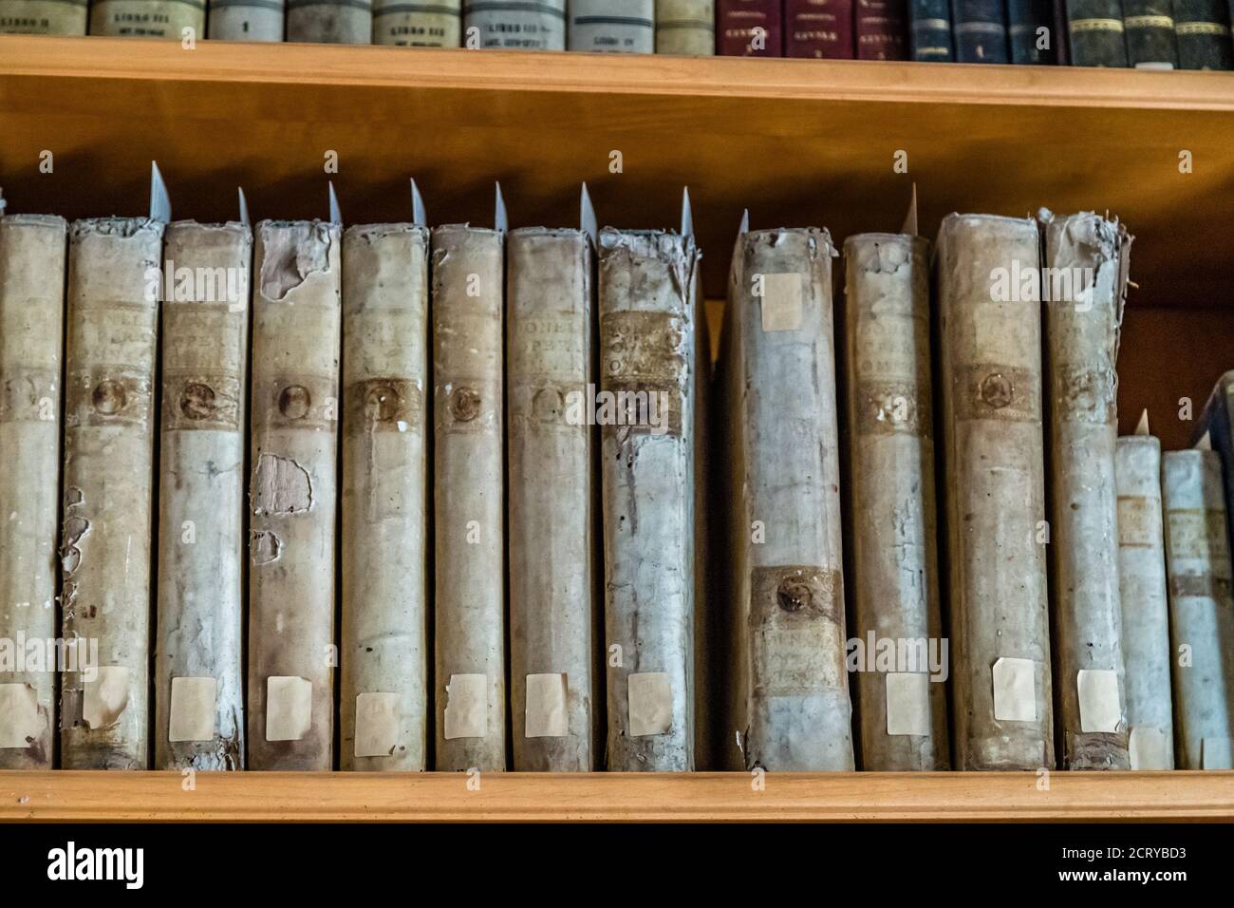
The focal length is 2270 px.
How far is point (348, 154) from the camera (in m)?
1.450
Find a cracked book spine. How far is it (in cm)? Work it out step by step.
Position in the image: (1085, 483)
Opposite edges: (1085, 212), (1090, 765)
Size in the image = sqrt((1090 - 1085)**2 + (765 - 212)**2) = 553 px
Real size ~ 32.7 cm
Depth = focal length * real size / size in the image = 2270 * 32.7 / 553 = 134.2 cm
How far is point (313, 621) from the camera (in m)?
1.312
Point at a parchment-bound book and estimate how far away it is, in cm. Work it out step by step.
Position in the image: (995, 496)
Opposite edges: (985, 218), (1004, 767)
Size in the image = sqrt((1004 - 985)**2 + (767 - 218)**2) = 549 px
Real size ~ 32.3 cm
Depth = focal length * real size / size in the image = 2270 * 32.3 / 549 = 133.6 cm
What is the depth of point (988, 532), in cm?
133.0
